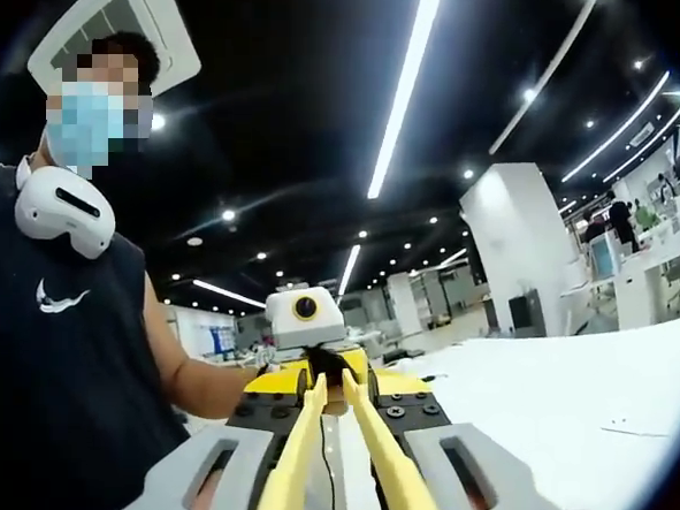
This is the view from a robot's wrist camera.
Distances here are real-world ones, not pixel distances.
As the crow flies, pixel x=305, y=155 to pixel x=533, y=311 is 3064 mm.
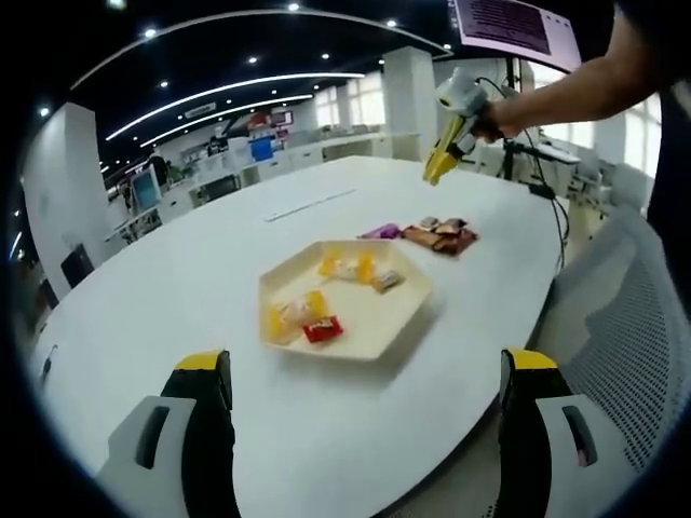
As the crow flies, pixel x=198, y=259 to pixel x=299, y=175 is 712 mm.
